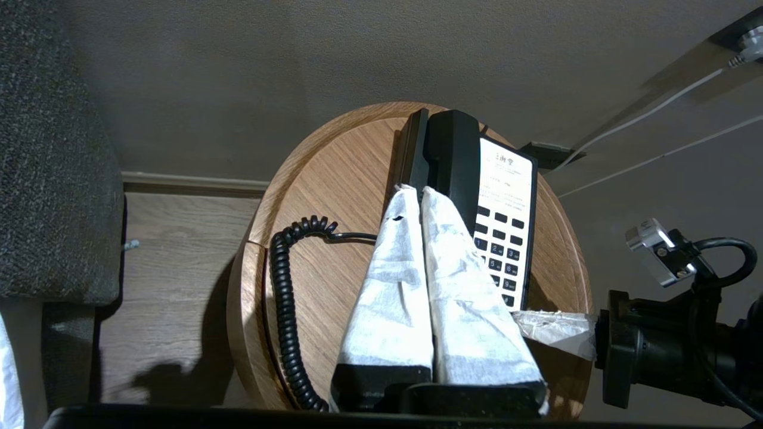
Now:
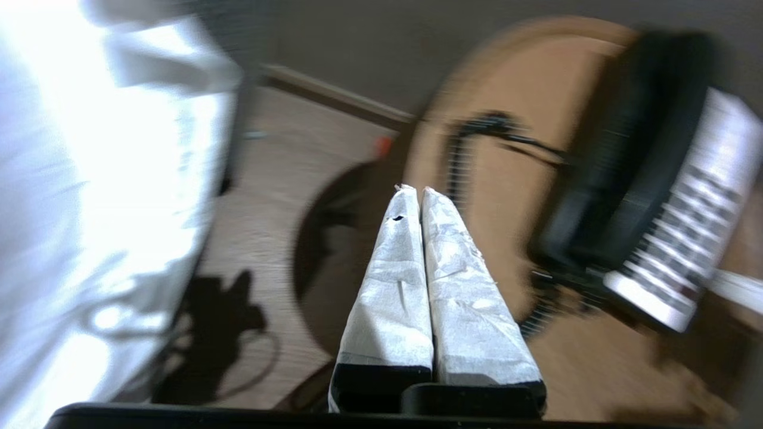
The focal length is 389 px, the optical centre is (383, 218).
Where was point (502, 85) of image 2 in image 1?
[309, 185]
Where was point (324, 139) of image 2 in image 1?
[208, 227]
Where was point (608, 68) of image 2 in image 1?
[396, 141]
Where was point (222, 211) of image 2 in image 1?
[117, 328]
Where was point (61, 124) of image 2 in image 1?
out of view
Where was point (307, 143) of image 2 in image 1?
[192, 237]
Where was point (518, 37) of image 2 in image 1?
[314, 139]
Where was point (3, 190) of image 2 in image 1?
out of view
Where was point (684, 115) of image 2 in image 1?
[449, 182]
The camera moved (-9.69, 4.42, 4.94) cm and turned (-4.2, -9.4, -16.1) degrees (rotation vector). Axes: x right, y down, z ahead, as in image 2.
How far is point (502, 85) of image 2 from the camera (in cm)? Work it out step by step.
Match in image 1: (309, 185)
Lens distortion: small
Corrected for the turn = (309, 185) rotated by (4.2, 9.4, 16.1) degrees = (388, 147)
Shift in x = 388 - 502 = -114 px
Pixels from centre = 388 - 383 = 5 px
Depth = (focal length * move right - pixels from centre * move ahead) / shift = (389 * (-9.69) - 5 * 4.94) / (-114) = (-3769.41 - 24.7) / (-114) = -3794.11 / (-114) = 33.3 cm
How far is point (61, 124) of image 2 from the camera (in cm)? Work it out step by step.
Match in image 1: out of view, so can't triangulate
Estimated depth: about 17.5 cm
